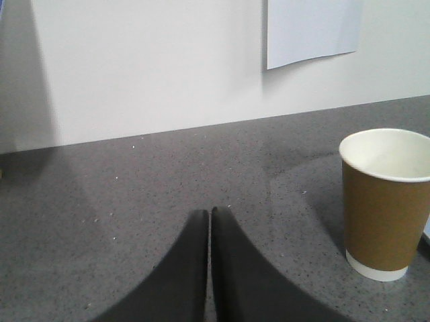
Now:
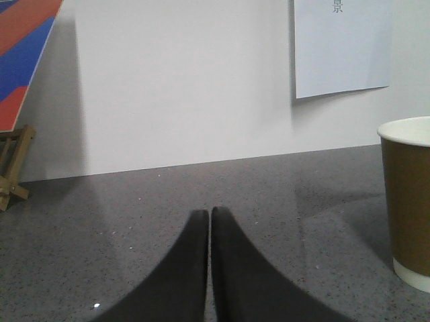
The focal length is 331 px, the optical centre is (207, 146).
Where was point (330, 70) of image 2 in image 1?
[300, 37]
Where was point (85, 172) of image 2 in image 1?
[57, 143]
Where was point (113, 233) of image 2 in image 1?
[95, 220]
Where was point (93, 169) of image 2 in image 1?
[65, 139]
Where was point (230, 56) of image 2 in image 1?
[198, 22]
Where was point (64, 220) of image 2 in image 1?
[44, 205]
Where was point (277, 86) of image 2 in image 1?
[247, 53]
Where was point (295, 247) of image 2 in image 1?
[264, 234]
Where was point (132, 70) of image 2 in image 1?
[95, 38]
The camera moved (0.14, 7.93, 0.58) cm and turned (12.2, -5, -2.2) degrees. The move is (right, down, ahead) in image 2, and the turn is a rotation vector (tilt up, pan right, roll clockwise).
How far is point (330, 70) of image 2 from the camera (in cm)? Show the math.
Same point in image 1: (300, 37)
Lens distortion: small
With the camera's turn undone = (300, 37) rotated by (-12.2, 5, 2.2) degrees = (330, 113)
Shift in y = 113 - 70 = 43 px
Pixels from centre = 113 - 146 = -33 px
Depth = (focal length * move down - pixels from centre * move ahead) / shift = (331 * 7.93 - (-33) * 0.58) / 43 = (2624.83 - (-19.14)) / 43 = 2643.97 / 43 = 61.5 cm
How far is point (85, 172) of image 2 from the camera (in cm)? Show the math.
Same point in image 1: (57, 143)
Lens distortion: small
With the camera's turn undone = (57, 143) rotated by (-12.2, 5, 2.2) degrees = (87, 208)
Shift in y = 208 - 172 = 36 px
Pixels from centre = 208 - 146 = 62 px
Depth = (focal length * move down - pixels from centre * move ahead) / shift = (331 * 7.93 - 62 * 0.58) / 36 = (2624.83 - 35.96) / 36 = 2588.87 / 36 = 71.9 cm
